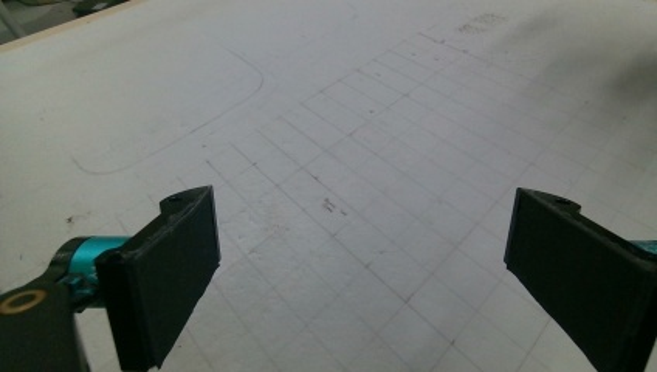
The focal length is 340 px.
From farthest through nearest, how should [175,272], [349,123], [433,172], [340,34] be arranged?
[340,34]
[349,123]
[433,172]
[175,272]

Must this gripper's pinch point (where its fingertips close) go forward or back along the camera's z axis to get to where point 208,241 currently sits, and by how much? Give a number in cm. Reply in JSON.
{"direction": "back", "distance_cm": 2.4}

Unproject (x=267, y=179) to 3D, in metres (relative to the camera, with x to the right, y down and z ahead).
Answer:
(-0.037, -0.004, 0.201)

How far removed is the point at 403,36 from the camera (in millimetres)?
298

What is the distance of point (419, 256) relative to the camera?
0.548 feet

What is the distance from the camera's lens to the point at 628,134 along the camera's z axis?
21.3 centimetres

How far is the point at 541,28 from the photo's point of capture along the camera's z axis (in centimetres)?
29.7

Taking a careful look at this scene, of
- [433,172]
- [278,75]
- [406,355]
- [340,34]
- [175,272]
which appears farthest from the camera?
[340,34]

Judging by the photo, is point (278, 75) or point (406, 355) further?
point (278, 75)

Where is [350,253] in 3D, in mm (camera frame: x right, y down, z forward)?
(11, 34, 169)

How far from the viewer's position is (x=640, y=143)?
0.682 feet

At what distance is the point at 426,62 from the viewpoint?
0.888 feet

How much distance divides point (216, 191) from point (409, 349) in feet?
0.434

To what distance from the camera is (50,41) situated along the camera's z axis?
0.318m

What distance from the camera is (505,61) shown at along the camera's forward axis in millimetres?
268

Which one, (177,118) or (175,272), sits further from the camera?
(177,118)

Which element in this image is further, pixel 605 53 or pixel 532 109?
pixel 605 53

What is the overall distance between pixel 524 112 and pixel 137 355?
25.2 centimetres

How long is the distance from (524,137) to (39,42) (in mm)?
427

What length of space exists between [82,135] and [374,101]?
206 millimetres

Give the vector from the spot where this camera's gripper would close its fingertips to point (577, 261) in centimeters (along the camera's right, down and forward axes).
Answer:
(4.4, 0.9, -4.1)

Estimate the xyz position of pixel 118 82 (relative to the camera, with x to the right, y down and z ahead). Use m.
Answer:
(-0.170, -0.084, 0.271)

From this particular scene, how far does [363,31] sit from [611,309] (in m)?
0.294

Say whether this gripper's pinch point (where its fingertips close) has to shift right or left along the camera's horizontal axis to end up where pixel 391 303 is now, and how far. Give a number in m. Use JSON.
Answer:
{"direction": "right", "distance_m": 0.019}

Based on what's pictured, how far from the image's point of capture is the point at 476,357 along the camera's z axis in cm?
13.8

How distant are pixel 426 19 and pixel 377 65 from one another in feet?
0.304

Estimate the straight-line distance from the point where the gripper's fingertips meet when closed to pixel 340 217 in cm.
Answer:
7.0
